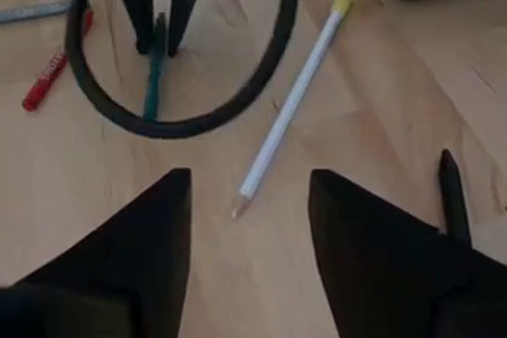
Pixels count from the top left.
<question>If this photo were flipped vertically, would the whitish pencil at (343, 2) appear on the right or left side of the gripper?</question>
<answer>right</answer>
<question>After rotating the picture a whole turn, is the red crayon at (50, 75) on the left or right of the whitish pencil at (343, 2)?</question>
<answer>left</answer>
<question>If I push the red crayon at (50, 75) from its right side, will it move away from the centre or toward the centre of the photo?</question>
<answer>away from the centre</answer>
